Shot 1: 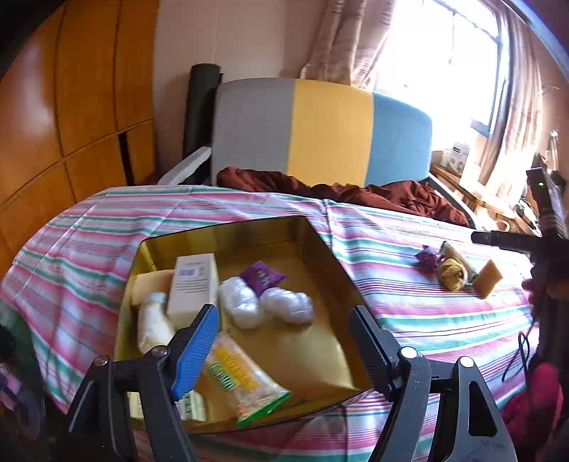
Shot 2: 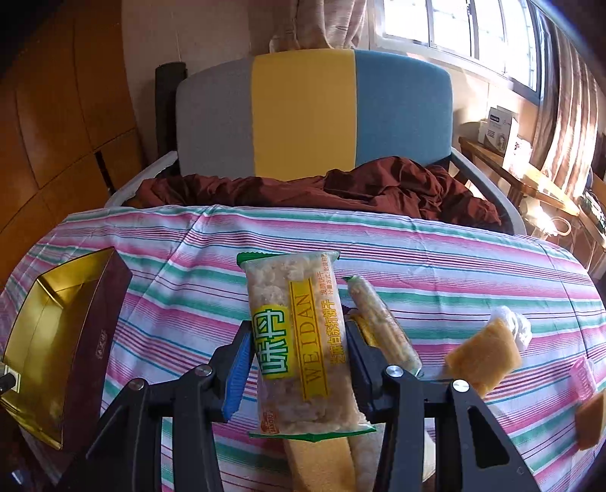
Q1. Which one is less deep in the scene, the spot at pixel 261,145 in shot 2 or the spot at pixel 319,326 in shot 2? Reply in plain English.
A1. The spot at pixel 319,326 in shot 2 is nearer the lens.

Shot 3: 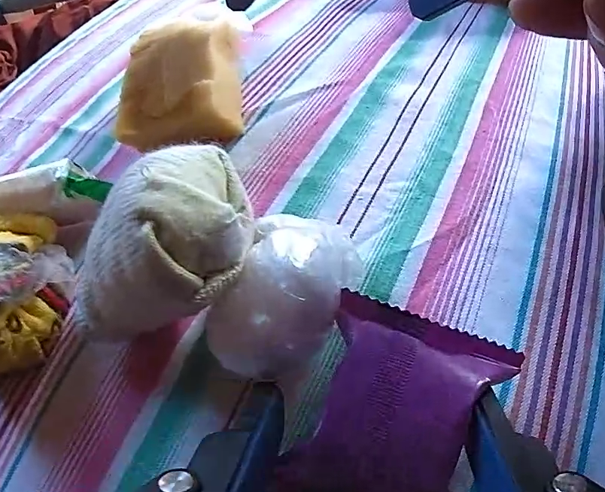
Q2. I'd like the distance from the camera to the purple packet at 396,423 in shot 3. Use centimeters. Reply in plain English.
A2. 10.5 centimeters.

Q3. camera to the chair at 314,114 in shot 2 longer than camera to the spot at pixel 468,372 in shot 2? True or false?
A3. true

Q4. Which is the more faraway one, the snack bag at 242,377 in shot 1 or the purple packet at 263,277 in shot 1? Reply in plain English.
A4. That would be the purple packet.

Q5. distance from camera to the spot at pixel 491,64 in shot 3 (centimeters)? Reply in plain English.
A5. About 24.5 centimeters.

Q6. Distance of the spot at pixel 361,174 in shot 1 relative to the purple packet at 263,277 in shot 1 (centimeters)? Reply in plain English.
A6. Just about 88.5 centimeters.

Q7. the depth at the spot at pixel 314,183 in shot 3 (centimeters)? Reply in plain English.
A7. Looks like 20.2 centimeters.

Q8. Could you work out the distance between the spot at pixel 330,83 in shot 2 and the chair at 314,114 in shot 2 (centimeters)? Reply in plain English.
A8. Estimated: 13.7 centimeters.

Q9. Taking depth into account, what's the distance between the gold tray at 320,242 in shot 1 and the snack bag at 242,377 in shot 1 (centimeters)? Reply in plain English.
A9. Close to 21.3 centimeters.

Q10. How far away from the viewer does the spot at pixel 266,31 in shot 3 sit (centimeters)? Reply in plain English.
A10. Maybe 31.0 centimeters.

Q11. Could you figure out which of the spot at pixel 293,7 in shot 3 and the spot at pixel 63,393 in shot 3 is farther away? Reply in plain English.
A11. The spot at pixel 293,7 in shot 3 lies farther out.

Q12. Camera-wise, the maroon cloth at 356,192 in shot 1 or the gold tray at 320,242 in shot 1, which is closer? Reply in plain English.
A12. The gold tray is nearer.

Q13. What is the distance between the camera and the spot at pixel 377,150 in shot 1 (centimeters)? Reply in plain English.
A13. Somewhere near 89.7 centimeters.

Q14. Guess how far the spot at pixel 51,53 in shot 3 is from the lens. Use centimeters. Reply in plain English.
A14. About 37.2 centimeters.

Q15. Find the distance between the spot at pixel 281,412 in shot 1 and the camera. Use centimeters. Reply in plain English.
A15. It's about 17.5 centimeters away.

